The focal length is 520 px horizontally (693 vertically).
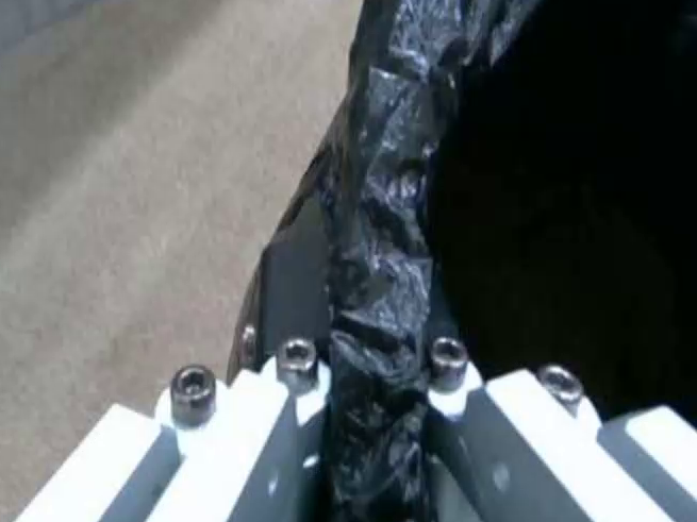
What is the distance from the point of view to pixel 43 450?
0.386 meters

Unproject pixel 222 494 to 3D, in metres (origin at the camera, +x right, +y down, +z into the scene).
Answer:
(-0.017, 0.024, 0.069)

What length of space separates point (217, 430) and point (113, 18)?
0.630 m

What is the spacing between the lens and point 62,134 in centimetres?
50.8

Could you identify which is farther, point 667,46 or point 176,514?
point 667,46

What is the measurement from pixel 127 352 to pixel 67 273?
8.1cm

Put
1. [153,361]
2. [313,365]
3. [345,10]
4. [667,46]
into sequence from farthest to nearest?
1. [345,10]
2. [153,361]
3. [667,46]
4. [313,365]

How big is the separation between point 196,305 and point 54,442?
0.147 m

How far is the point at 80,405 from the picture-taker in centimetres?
40.9

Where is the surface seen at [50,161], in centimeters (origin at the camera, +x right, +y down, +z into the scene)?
(-30.0, -7.5, 49.0)

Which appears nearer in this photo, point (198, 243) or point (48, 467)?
point (48, 467)

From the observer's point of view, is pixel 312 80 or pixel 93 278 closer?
pixel 93 278

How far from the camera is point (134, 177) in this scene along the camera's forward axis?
1.696ft

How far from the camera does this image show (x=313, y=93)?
0.654 meters

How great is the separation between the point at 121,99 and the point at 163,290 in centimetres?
19.1

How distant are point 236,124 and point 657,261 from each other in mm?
455

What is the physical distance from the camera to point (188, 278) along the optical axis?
489 millimetres

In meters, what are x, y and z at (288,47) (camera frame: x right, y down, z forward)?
(-0.079, -0.212, 0.677)

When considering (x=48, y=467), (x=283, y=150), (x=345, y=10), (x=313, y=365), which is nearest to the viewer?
(x=313, y=365)

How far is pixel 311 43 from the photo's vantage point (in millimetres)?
694

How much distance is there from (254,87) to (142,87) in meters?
0.135

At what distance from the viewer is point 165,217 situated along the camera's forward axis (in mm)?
509

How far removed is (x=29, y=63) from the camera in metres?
0.529
